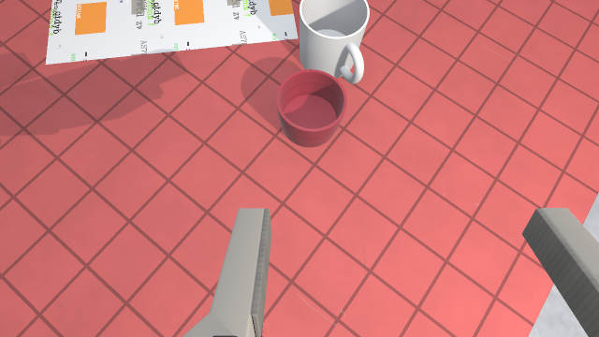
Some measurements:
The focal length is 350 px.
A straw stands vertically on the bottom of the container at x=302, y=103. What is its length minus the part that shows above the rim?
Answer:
Roughly 0.040 m
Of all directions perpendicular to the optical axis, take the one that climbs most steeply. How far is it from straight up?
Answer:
Roughly 71 degrees
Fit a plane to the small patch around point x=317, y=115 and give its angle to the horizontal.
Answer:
Roughly 0 degrees
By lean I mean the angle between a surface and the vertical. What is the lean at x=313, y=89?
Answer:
Roughly 5 degrees
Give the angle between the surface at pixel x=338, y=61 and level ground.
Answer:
Roughly 89 degrees
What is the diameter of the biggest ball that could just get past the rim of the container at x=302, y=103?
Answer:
Roughly 0.064 m
